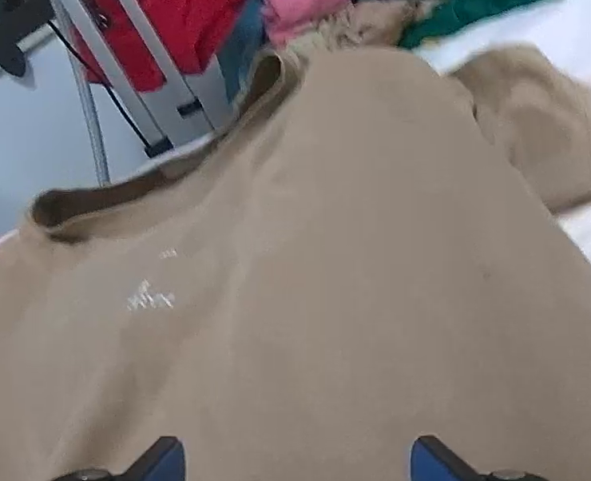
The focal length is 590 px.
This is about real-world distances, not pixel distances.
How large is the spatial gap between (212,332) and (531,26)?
1.168 feet

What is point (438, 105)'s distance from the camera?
301 millimetres

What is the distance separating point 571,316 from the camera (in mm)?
179

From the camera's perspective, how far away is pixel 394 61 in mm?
347

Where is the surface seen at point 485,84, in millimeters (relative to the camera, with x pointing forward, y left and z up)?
(339, -114, 97)

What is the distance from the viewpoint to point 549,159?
0.906 feet

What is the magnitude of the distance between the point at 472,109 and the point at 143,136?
81.8 cm

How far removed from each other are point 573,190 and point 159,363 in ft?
0.678

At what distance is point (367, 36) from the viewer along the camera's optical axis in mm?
1028

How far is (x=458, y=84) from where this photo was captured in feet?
1.117

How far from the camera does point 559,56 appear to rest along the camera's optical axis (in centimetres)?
37.7

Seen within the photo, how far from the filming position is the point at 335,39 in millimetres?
1111

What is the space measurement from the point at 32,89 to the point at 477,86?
150.5cm

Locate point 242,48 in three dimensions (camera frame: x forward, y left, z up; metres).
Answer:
(1.288, 0.118, 0.434)

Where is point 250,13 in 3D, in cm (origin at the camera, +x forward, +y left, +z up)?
(123.7, 9.8, 50.1)

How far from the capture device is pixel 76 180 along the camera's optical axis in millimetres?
1652
